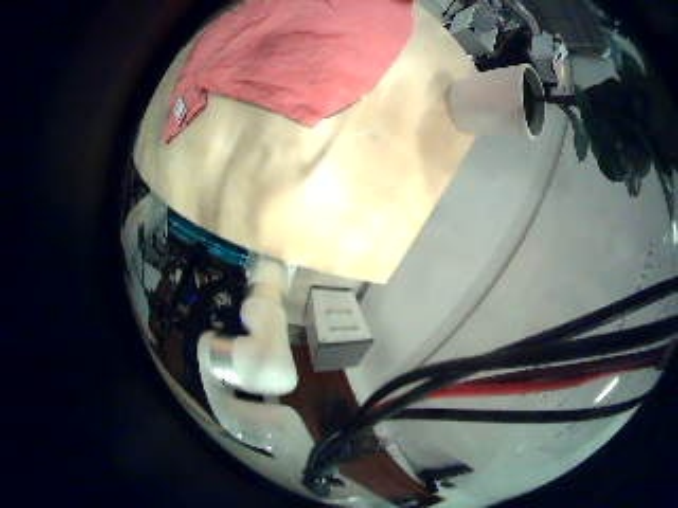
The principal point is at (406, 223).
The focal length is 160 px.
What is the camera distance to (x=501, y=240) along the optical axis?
28.08 inches

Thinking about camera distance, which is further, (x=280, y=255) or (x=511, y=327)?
(x=511, y=327)

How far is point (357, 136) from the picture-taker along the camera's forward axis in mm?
298

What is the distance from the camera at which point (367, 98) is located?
272 millimetres

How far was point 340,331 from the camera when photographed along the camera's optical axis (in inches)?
35.02

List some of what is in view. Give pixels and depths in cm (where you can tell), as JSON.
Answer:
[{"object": "whole garment", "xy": [287, 53]}, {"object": "white pot", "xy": [498, 96], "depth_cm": 23.8}]

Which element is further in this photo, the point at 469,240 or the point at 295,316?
the point at 295,316

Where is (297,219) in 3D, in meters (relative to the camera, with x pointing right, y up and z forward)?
(-0.236, 0.010, 0.302)

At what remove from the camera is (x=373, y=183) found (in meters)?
0.36

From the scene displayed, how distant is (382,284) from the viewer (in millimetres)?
1186

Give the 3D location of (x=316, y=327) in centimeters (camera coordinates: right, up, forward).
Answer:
(-58.6, -67.2, 82.8)

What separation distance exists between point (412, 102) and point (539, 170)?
0.75 meters

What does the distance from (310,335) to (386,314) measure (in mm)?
619

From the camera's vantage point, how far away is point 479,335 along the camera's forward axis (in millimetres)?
622

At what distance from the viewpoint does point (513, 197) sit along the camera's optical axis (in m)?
0.72

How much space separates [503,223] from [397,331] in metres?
0.95

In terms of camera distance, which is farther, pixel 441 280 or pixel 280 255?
pixel 441 280

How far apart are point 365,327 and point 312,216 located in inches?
41.54
